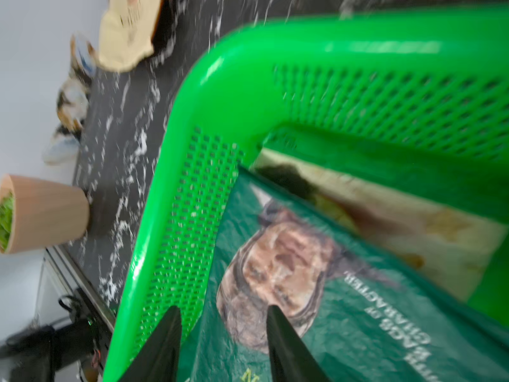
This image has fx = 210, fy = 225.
Will a move to the left bring the gripper farther from the dark green REAL bag at <380, 328>? Return a boolean. True
vertically in the picture, does the basket at <399, 98> go down or up to reach the dark green REAL bag at <380, 328>? down
Name the horizontal side of the gripper, as seen in the picture, where the basket at <399, 98> is. right
